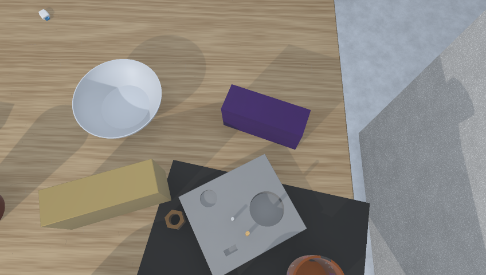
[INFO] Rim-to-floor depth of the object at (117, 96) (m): 0.035
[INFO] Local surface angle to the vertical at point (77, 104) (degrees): 26
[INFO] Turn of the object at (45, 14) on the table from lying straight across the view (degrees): 50
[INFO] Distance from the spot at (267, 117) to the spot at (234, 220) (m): 0.158
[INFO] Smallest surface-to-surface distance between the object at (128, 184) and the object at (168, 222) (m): 0.016
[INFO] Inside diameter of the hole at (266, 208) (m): 0.051
